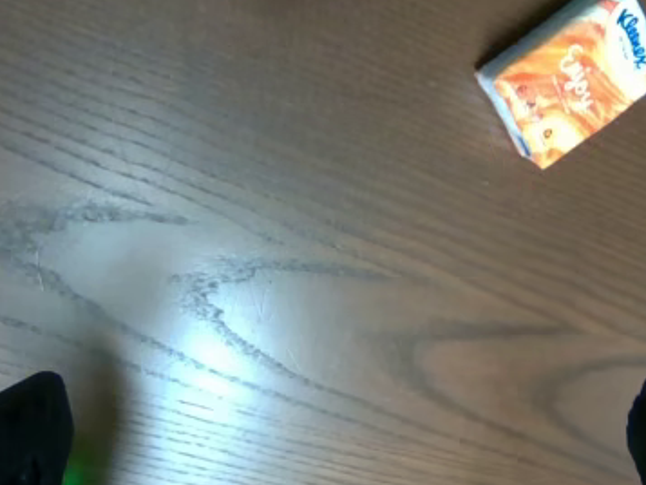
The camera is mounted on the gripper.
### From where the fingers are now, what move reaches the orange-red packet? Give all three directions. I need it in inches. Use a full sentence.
From the current fingertip position, the orange-red packet is reached by moving 3.8 in right, 0.2 in up and 7.3 in forward.

